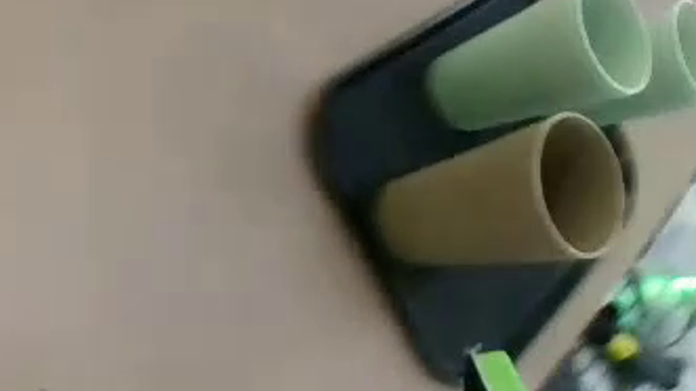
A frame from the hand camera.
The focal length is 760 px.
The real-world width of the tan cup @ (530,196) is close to 7.5 cm.
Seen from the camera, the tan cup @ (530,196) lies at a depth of 40.5 cm.
